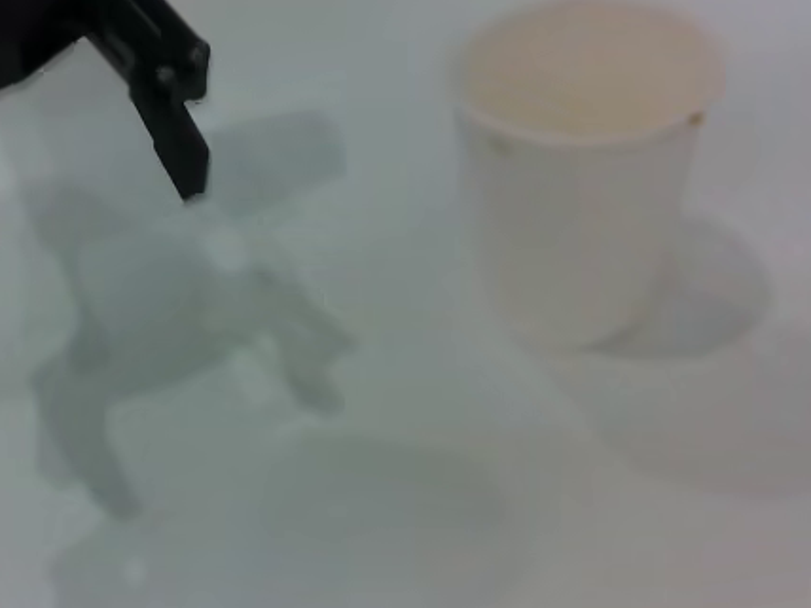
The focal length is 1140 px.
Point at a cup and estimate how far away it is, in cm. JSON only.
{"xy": [586, 91], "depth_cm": 35.3}
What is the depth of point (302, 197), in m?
0.445
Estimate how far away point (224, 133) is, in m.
0.481
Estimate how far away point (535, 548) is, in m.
0.322
